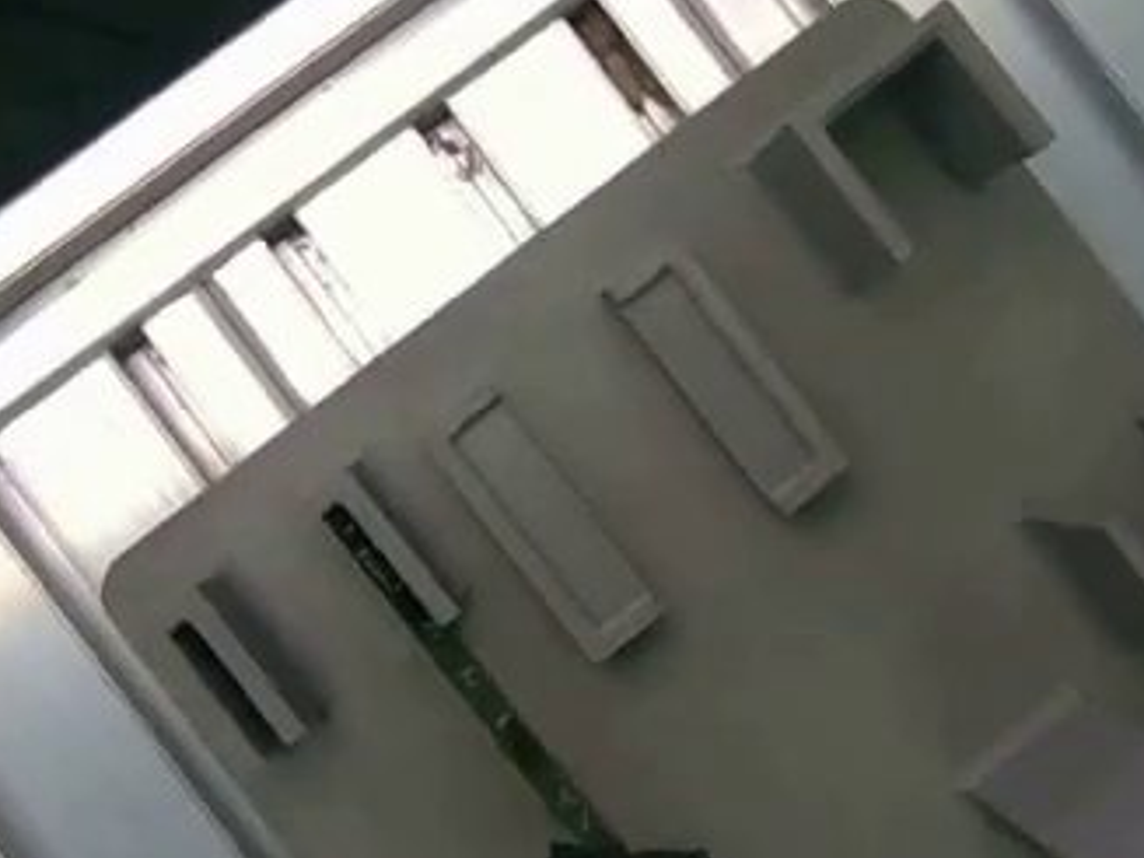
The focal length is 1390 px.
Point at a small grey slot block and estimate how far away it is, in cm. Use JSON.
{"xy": [502, 474], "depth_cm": 27.5}
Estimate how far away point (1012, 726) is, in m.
0.286
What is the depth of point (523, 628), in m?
0.283
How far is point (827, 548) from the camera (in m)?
0.285
